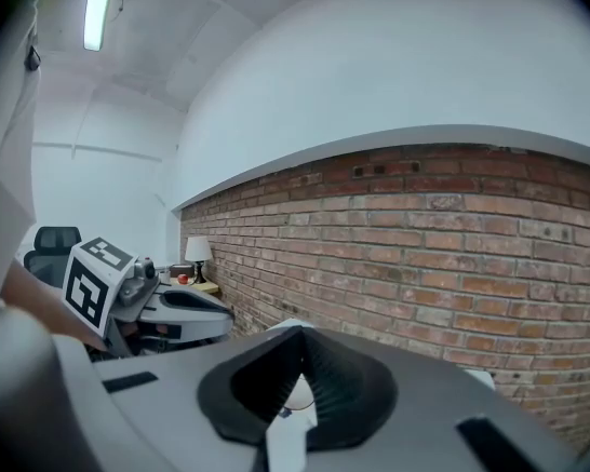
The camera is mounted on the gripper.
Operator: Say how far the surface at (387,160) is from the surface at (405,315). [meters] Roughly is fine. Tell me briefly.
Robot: Roughly 0.51 metres in a straight line.
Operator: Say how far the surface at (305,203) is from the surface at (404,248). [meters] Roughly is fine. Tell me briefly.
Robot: Roughly 0.42 metres in a straight line.
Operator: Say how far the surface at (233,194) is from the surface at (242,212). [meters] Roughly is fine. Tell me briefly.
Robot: Roughly 0.17 metres in a straight line.
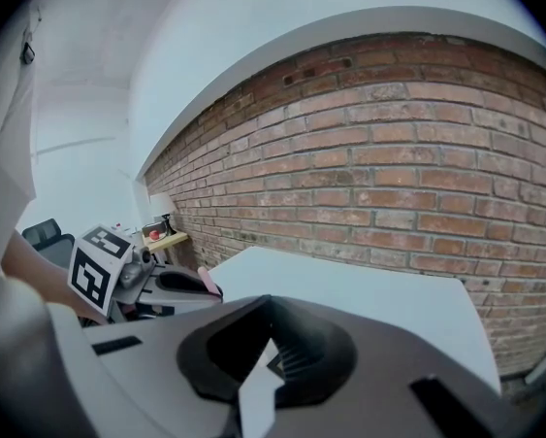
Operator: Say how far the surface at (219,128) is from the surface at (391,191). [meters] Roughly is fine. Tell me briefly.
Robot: Roughly 0.71 metres in a straight line.
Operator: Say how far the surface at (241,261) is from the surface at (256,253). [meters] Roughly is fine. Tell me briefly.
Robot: Roughly 0.07 metres in a straight line.
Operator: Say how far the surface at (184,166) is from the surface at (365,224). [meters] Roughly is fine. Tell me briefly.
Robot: Roughly 1.05 metres in a straight line.
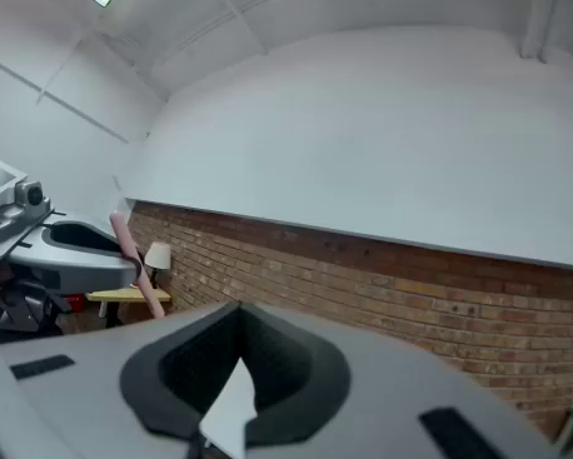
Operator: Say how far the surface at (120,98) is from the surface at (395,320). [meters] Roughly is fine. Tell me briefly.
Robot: Roughly 3.18 metres in a straight line.
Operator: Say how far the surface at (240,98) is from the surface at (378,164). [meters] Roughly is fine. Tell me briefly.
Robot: Roughly 1.18 metres in a straight line.
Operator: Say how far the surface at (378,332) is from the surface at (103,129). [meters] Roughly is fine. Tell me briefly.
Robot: Roughly 2.94 metres in a straight line.
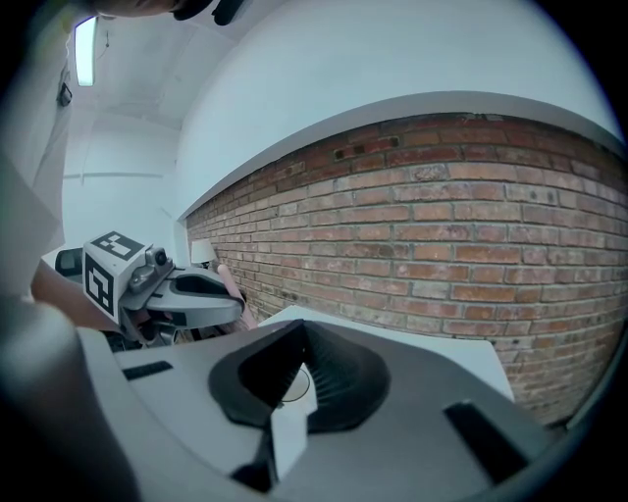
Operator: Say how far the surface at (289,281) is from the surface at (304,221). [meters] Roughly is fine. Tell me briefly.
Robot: Roughly 0.29 metres in a straight line.
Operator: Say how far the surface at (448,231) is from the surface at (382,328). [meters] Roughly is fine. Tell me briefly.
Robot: Roughly 0.37 metres in a straight line.
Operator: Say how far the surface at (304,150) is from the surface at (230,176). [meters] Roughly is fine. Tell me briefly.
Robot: Roughly 0.42 metres in a straight line.
